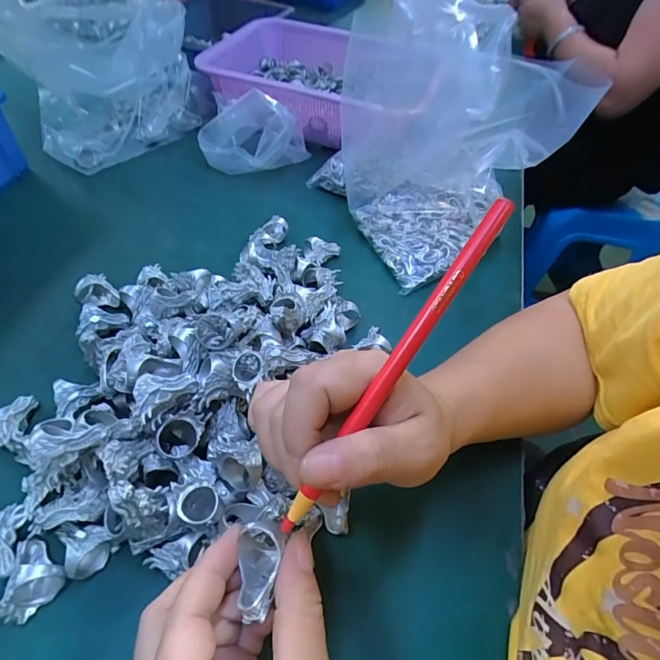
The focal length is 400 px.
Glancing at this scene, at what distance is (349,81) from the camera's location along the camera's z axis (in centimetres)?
57.0

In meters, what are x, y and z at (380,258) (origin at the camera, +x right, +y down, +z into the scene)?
(0.053, -0.075, 0.423)

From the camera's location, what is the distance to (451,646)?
230 millimetres

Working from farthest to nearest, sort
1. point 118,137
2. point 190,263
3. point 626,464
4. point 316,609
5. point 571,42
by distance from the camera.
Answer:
point 571,42, point 118,137, point 190,263, point 626,464, point 316,609

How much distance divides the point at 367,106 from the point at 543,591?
1.505 feet

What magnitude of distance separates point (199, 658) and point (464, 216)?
1.359ft

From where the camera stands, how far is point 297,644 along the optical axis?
0.153 meters

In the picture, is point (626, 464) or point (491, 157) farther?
point (491, 157)

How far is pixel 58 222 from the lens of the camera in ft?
1.424

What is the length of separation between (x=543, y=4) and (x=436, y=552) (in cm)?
80.0

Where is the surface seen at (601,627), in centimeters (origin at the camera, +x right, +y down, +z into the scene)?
(11.2, 12.2, 16.5)

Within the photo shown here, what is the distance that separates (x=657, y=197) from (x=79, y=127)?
1.075 m

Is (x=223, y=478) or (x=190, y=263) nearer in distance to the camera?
(x=223, y=478)

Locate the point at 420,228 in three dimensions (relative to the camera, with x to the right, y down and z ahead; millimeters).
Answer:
(93, -104, 415)

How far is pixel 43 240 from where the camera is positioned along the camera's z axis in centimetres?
41.9

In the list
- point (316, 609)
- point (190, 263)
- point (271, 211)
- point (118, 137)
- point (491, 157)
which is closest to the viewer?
point (316, 609)

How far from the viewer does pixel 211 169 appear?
49.7 cm

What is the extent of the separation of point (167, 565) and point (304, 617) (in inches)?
4.32

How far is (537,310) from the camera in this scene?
309 millimetres

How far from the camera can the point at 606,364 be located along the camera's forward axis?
0.257m

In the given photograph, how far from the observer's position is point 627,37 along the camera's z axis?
58.3cm

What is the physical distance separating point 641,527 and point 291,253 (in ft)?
1.020
